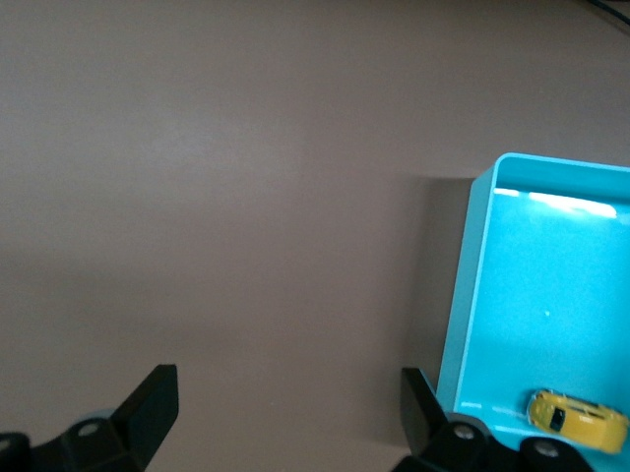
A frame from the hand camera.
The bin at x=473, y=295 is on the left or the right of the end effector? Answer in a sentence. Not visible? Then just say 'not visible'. The bin at x=473, y=295 is positioned to the gripper's right.
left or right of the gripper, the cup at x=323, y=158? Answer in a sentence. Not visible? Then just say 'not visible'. not visible
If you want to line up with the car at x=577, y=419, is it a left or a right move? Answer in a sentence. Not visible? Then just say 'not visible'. Relative to the gripper, the car at x=577, y=419 is on the right.
